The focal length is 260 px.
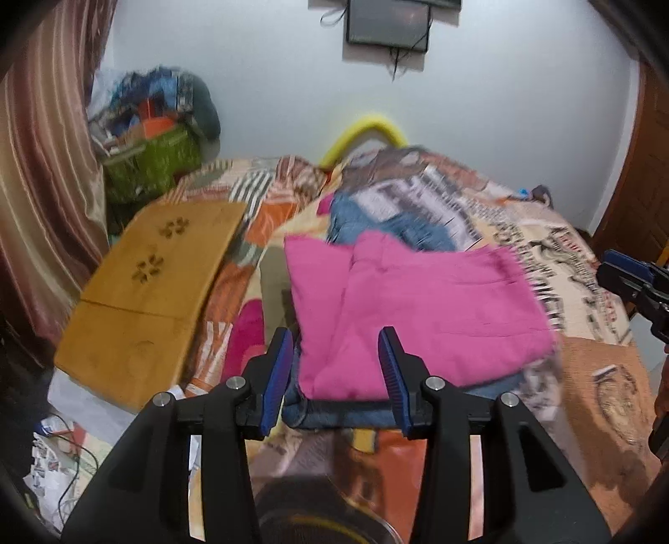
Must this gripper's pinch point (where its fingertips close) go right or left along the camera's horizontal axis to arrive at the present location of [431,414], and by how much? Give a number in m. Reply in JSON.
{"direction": "right", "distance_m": 0.029}

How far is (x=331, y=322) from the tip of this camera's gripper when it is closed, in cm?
8.1

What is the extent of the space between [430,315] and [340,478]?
0.17 metres

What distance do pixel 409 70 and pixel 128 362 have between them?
1518 mm

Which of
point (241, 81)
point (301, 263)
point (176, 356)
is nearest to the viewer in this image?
point (301, 263)

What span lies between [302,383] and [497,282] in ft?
0.73

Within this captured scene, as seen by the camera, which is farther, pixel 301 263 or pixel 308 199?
pixel 308 199

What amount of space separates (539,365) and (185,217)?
0.74 m

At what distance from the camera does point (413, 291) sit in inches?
9.02

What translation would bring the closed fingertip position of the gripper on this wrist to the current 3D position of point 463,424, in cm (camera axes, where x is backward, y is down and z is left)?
(7.4, 0.9, -3.6)

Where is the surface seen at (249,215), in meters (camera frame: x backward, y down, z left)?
(-0.661, -0.148, 0.234)

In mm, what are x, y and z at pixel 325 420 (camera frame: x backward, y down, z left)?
(-206, 138, 10)

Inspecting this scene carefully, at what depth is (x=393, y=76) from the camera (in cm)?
101.5

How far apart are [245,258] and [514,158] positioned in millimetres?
1643

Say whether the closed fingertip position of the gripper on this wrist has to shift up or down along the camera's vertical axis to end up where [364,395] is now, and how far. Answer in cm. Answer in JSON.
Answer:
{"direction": "down", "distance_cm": 6.1}

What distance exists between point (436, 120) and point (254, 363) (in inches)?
58.49

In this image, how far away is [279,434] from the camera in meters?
0.20

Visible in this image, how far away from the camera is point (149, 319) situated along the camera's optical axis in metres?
0.34

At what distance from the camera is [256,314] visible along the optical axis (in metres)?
0.33

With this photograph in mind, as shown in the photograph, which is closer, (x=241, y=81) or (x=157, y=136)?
(x=157, y=136)

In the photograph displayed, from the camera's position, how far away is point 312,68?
3.286 feet

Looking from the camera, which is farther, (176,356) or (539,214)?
(539,214)

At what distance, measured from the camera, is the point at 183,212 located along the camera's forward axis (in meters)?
0.56

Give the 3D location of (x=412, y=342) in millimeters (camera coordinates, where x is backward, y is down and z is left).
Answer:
(-194, 58, -62)

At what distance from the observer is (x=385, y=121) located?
3.913 ft

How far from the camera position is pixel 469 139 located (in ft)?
3.96

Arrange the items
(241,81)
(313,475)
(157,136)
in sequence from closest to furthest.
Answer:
1. (313,475)
2. (157,136)
3. (241,81)
